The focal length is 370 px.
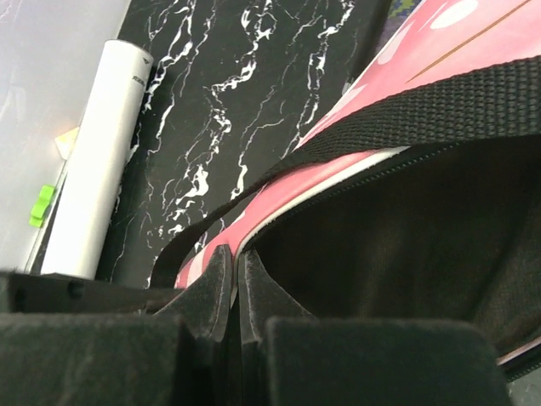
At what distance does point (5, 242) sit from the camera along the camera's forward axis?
55.1cm

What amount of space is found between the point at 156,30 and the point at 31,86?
0.20m

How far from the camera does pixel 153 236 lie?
1.512ft

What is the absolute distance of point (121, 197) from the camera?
0.49 metres

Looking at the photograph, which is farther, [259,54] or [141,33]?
[141,33]

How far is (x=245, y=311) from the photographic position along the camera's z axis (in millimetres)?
82

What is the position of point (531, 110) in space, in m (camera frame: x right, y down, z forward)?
(0.055, -0.020, 0.082)

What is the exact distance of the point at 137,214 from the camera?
476 millimetres

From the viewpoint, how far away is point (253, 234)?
0.410ft

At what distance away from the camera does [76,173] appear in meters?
0.45

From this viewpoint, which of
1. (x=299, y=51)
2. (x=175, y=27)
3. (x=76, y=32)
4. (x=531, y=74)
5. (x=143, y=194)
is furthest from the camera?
(x=76, y=32)

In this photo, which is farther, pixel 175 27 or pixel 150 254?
pixel 175 27

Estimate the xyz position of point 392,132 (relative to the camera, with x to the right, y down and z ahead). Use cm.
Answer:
(3.2, -1.9, 9.9)

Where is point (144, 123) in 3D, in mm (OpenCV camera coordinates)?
(-176, -110, 500)

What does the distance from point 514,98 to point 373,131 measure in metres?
0.03

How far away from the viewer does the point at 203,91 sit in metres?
0.47

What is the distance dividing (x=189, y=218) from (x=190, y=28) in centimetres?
26.6

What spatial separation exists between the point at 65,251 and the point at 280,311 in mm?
437

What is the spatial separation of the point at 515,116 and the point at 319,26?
1.295 ft

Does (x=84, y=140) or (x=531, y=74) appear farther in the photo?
(x=84, y=140)

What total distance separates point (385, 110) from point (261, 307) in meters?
0.06

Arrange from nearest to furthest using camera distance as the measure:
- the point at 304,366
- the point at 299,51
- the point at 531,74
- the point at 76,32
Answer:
the point at 304,366 → the point at 531,74 → the point at 299,51 → the point at 76,32

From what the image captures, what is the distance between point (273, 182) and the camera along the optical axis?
13.7 cm
